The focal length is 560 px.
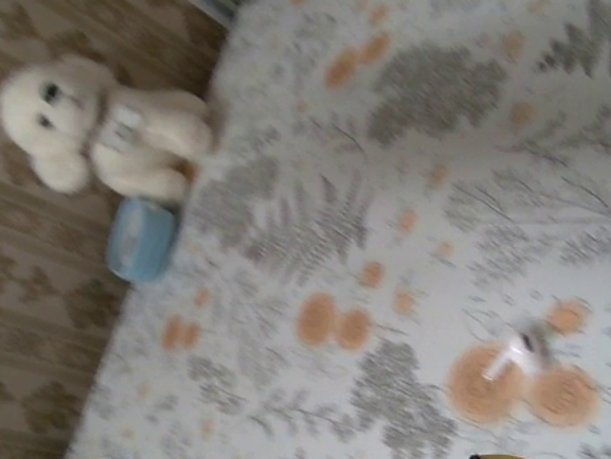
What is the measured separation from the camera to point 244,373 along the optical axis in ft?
1.480

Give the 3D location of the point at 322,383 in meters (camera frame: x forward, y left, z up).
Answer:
(0.382, -0.011, -0.106)

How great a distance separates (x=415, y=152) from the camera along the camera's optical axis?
405 mm

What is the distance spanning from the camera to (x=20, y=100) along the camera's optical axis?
60.7 centimetres

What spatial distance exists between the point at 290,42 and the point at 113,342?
405 millimetres

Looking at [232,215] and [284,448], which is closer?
[284,448]

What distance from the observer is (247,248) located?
0.522 metres

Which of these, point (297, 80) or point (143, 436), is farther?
point (297, 80)

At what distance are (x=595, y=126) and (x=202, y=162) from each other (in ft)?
1.510

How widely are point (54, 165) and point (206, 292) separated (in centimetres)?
24.7

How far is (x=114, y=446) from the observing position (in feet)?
1.856

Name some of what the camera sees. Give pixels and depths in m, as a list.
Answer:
- tabletop (469, 140): 0.371 m

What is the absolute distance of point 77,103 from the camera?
0.597 metres

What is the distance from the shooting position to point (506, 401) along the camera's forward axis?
0.280m

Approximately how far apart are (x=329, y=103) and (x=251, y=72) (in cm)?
18.9

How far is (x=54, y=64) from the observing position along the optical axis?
626 millimetres

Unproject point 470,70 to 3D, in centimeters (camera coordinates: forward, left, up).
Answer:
(39.7, -11.3, 10.9)
